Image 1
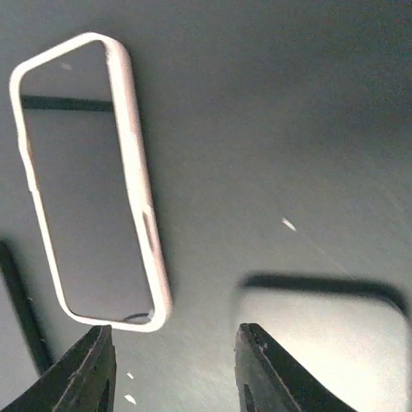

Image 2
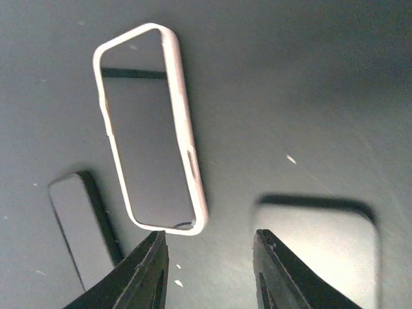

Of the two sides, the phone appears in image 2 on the left.
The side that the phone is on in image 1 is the left.
